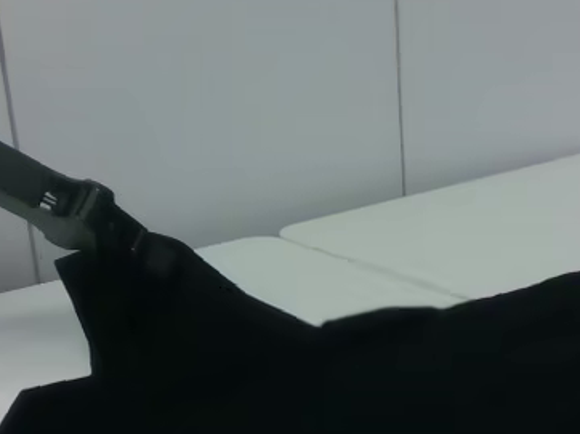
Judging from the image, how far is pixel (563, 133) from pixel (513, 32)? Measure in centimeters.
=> 13.6 centimeters
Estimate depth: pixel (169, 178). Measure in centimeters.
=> 90.3 centimeters
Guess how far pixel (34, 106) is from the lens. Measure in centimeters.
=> 83.3 centimeters
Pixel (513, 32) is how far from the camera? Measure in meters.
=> 1.051 meters
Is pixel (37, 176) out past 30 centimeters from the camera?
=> Yes
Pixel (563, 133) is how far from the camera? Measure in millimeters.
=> 1109 millimeters
